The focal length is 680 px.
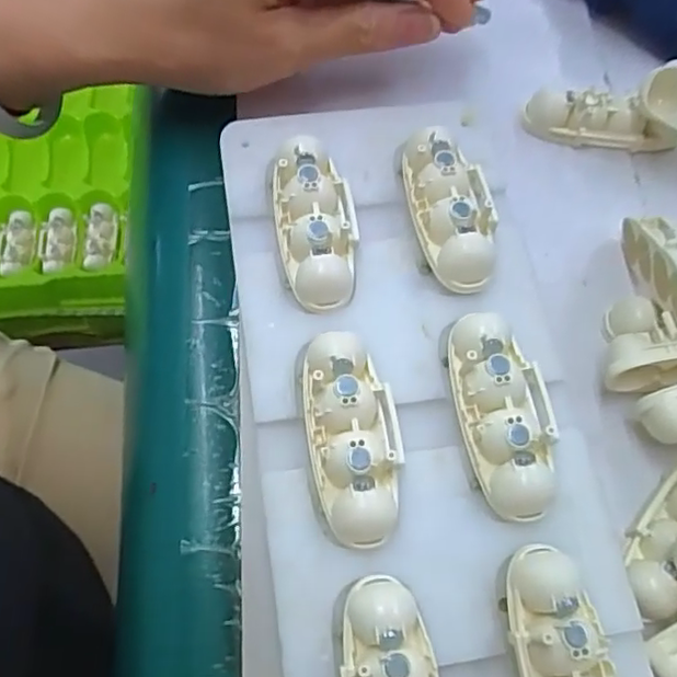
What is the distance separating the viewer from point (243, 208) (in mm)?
236

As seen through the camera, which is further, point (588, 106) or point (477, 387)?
point (588, 106)

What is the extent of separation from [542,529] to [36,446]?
0.254 m

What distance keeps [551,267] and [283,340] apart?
0.105m

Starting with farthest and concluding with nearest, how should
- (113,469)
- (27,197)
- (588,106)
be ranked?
(27,197)
(113,469)
(588,106)

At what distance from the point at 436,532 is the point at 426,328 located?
0.209 feet

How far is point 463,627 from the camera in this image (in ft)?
0.615

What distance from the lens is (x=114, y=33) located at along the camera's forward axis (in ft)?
0.756

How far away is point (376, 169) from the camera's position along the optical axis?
0.245 m

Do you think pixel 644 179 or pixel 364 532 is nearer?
pixel 364 532

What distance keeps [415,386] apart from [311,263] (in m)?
0.050

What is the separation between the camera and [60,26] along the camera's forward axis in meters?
0.233

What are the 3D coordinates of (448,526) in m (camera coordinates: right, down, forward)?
(0.032, 0.054, 0.199)

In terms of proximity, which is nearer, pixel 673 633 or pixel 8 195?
pixel 673 633

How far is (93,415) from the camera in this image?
36.1cm

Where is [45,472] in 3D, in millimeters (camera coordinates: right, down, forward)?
(-143, 66, 335)

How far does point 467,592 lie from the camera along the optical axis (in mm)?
191

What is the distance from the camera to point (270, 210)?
0.236 m

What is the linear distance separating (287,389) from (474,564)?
0.245ft

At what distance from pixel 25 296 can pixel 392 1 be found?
0.364 metres

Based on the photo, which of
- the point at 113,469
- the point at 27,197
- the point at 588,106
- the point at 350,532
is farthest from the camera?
the point at 27,197

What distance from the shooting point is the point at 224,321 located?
0.780 ft

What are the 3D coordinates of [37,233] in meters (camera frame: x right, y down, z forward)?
(-0.227, -0.079, 0.518)
